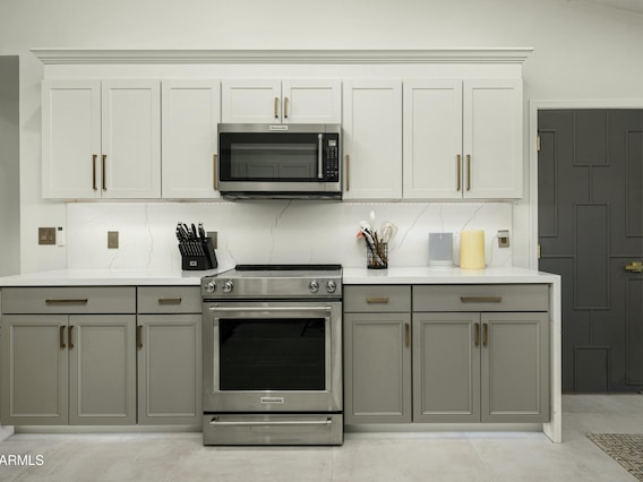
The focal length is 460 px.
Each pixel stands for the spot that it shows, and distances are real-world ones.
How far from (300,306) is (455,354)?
93 cm

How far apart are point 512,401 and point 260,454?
144 cm

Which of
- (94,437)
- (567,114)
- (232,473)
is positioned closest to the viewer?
(232,473)

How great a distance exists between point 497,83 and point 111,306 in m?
2.72

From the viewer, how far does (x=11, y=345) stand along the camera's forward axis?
2.61 m

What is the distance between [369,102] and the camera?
116 inches

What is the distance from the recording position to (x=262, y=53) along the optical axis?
9.77ft

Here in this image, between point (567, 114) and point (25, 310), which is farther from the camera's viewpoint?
point (567, 114)

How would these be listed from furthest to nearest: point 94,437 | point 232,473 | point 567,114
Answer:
1. point 567,114
2. point 94,437
3. point 232,473

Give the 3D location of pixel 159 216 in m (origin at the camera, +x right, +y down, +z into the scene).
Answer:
(-1.16, -0.17, 3.28)

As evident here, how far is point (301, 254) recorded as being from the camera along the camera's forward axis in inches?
128

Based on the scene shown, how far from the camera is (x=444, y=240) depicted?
3.16 meters

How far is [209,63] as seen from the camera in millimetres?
3009

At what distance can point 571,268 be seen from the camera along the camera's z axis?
3330 millimetres

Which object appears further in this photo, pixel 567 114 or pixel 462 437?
pixel 567 114

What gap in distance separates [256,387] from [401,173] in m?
1.58

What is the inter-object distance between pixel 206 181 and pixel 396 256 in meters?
1.40

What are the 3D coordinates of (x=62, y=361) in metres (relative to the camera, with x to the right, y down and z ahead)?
(-1.46, 0.68, 2.61)

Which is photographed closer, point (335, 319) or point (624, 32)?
point (335, 319)

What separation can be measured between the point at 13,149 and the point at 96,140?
2.29 meters

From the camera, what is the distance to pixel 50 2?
331 cm

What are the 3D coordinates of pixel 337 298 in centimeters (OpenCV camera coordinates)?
(9, 32, 254)

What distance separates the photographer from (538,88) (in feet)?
10.9
